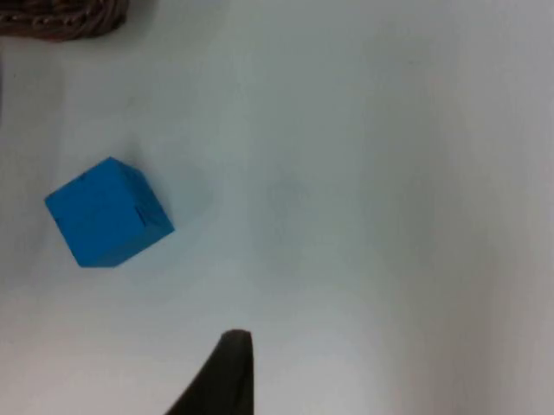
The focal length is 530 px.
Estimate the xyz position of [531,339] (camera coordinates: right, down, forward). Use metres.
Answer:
(0.152, 0.070, 0.319)

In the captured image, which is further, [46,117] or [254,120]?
[46,117]

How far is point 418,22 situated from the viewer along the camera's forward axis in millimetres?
349

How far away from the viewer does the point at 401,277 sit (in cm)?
33.4

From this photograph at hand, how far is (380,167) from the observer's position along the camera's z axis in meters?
0.343

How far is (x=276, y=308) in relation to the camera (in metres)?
0.344

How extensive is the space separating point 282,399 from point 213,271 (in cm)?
9.4

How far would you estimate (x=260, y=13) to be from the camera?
366mm

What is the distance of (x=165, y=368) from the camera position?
0.352 m

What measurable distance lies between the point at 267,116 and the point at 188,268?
0.116 metres

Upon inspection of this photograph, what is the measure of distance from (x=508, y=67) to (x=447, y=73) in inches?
1.48

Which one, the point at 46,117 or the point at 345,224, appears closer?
the point at 345,224

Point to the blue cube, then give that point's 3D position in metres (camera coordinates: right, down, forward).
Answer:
(106, 213), at (-0.101, -0.006, 0.315)

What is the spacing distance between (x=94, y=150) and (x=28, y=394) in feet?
0.574

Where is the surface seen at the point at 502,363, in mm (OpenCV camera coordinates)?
(136, 85, 320)

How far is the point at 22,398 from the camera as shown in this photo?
36.6 centimetres

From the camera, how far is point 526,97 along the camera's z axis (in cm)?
33.4

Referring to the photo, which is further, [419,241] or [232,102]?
[232,102]
